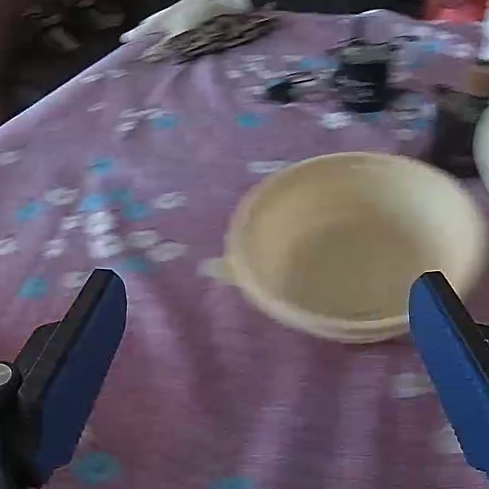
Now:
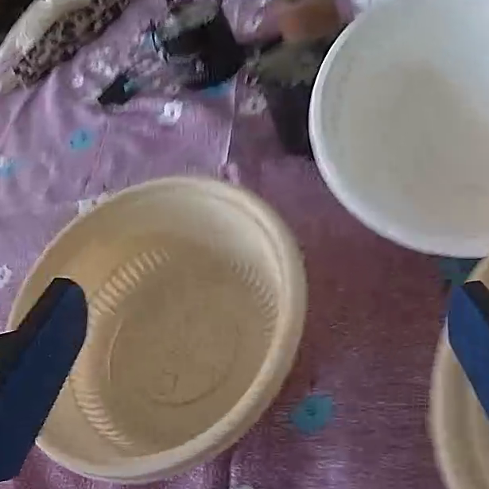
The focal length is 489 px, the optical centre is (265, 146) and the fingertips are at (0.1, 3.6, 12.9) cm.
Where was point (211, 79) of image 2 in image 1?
[373, 105]
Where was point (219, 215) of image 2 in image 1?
[423, 184]
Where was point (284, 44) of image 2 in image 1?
[457, 93]
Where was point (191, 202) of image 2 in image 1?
[402, 172]
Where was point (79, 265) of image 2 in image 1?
[297, 195]
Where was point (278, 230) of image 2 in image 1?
[469, 199]
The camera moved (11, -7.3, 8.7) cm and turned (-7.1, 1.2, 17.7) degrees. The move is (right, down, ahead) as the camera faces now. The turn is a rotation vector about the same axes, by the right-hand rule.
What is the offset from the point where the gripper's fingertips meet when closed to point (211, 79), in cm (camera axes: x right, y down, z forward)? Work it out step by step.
In image 1: (373, 105)
Lens distortion: small
Corrected for the turn = (373, 105) rotated by (7.1, -1.2, -17.7) degrees = (337, 14)
Parallax in x = 337 − 211 = 126 px
Pixels from centre = 337 − 265 = 72 px
Depth = (focal length × move right − pixels from centre × move ahead) ÷ parallax = (489 × 11 − 72 × 8.7) ÷ 126 = (5379 − 626.4) ÷ 126 = 4752.6 ÷ 126 = 37.7 cm
Right of the camera = (x − centre x) × depth ÷ focal length = (211 − 265) × 37.7 ÷ 489 = -4.2 cm
Down from the camera = (y − centre y) × depth ÷ focal length = (79 − 146) × 37.7 ÷ 489 = -5.2 cm
From the fingertips = (right, down, depth) − fingertips = (-4.2, -5.2, 37.7) − (0.1, 3.6, 12.9) = (-4.3, -8.8, 24.8) cm
Would closing now pinch that exact spot? no
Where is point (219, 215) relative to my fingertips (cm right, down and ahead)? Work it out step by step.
In image 1: (423, 184)
Lens distortion: small
Corrected for the turn = (423, 184) rotated by (7.1, -1.2, -17.7) degrees = (407, 76)
Parallax in x = 407 − 219 = 188 px
Pixels from centre = 407 − 265 = 142 px
Depth = (focal length × move right − pixels from centre × move ahead) ÷ parallax = (489 × 11 − 142 × 8.7) ÷ 188 = (5379 − 1235.4) ÷ 188 = 4143.6 ÷ 188 = 22.0 cm
Right of the camera = (x − centre x) × depth ÷ focal length = (219 − 265) × 22.0 ÷ 489 = -2.1 cm
Down from the camera = (y − centre y) × depth ÷ focal length = (215 − 146) × 22.0 ÷ 489 = 3.1 cm
From the fingertips = (right, down, depth) − fingertips = (-2.1, 3.1, 22.0) − (0.1, 3.6, 12.9) = (-2.2, -0.5, 9.1) cm
Would closing now pinch that exact spot? no
